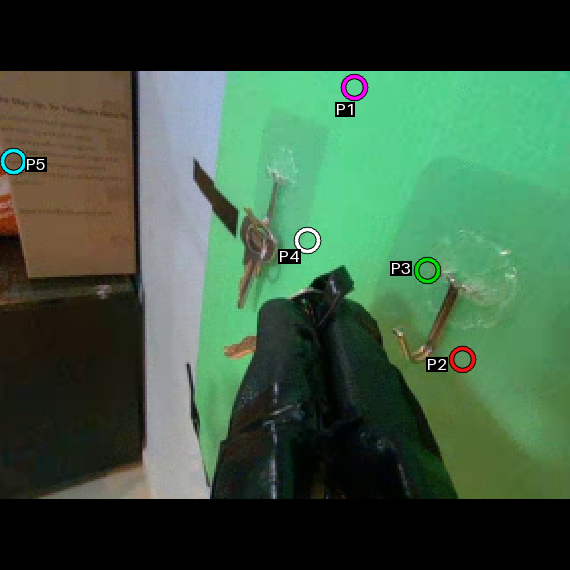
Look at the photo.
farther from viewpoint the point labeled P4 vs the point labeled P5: the point labeled P5
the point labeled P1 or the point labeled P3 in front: the point labeled P3
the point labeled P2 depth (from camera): 0.101 meters
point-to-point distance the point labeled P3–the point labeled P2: 0.027 meters
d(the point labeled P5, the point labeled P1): 0.506 meters
